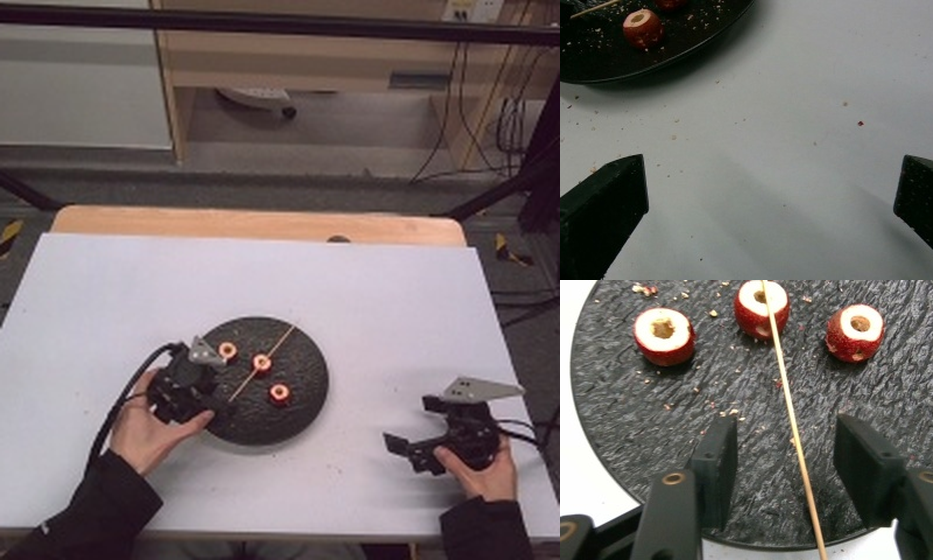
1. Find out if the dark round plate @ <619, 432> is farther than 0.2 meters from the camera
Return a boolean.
False
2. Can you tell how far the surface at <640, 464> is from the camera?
Roughly 0.115 meters.
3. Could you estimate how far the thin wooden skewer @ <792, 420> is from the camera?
Close to 0.123 meters.
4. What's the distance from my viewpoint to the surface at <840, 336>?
The surface at <840, 336> sits about 0.129 meters away.
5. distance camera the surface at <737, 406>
0.135 meters from the camera.
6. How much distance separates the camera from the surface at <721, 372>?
Close to 0.142 meters.
